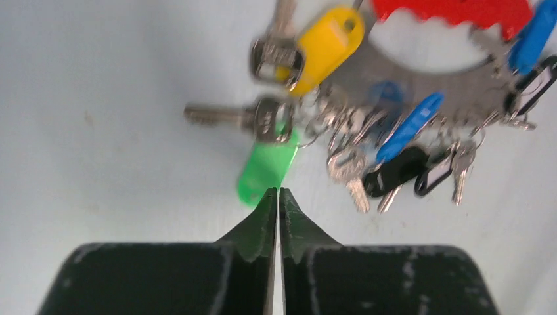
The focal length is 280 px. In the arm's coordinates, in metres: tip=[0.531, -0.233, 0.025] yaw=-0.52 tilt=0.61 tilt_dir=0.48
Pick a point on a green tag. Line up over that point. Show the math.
Green tag: pixel (269, 162)
Going straight down, the gripper lands at: (273, 188)
Error right in the picture ≈ -0.002 m
Error up in the picture ≈ 0.016 m
Picture right, in the arm's axes = (cos(yaw), sin(yaw)) = (cos(-0.52), sin(-0.52)) = (0.868, -0.497)
Picture up, in the arm's axes = (-sin(yaw), cos(yaw)) = (0.497, 0.868)
Move = error right × picture right + error up × picture up = -0.002 × (0.868, -0.497) + 0.016 × (0.497, 0.868) = (0.006, 0.015) m
Goal = tip + move = (0.531, -0.233) + (0.006, 0.015) = (0.537, -0.218) m
Length of the move = √(0.006² + 0.015²) = 0.016 m
Lined up before the move (within 0.02 m)? 0.016 < 0.02, so yes
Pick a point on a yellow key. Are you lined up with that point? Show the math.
Yellow key: pixel (331, 39)
Going straight down, the gripper lands at: (273, 188)
Error right in the picture ≈ 0.026 m
Error up in the picture ≈ 0.076 m
Picture right, in the arm's axes = (cos(yaw), sin(yaw)) = (cos(-0.52), sin(-0.52)) = (0.868, -0.497)
Picture up, in the arm's axes = (-sin(yaw), cos(yaw)) = (0.497, 0.868)
Move = error right × picture right + error up × picture up = 0.026 × (0.868, -0.497) + 0.076 × (0.497, 0.868) = (0.060, 0.053) m
Goal = tip + move = (0.531, -0.233) + (0.060, 0.053) = (0.591, -0.180) m
Length of the move = √(0.060² + 0.053²) = 0.080 m
Lined up (within 0.02 m)? 0.080 ≥ 0.02, so no
